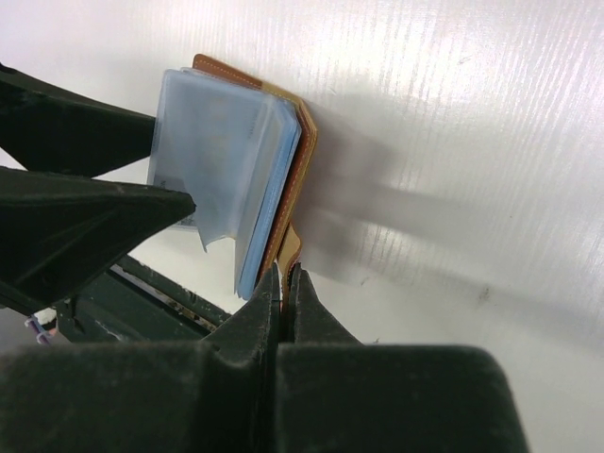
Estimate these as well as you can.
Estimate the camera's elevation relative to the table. It's 18.1 centimeters up.
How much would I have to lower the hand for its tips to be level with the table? I'd estimate 6.7 centimeters.
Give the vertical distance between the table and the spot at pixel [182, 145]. Its height is 4.4 centimeters.
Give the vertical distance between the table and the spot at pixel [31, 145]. It's 10.0 centimeters up.
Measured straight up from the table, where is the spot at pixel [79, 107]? Its height is 8.6 centimeters.
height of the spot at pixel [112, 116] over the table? It's 7.2 centimeters up.
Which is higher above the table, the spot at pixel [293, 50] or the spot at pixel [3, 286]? The spot at pixel [3, 286] is higher.
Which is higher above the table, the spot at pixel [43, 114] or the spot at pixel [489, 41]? It's the spot at pixel [43, 114].
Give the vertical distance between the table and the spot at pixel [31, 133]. It's 10.1 centimeters up.
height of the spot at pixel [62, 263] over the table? It's 11.0 centimeters up.
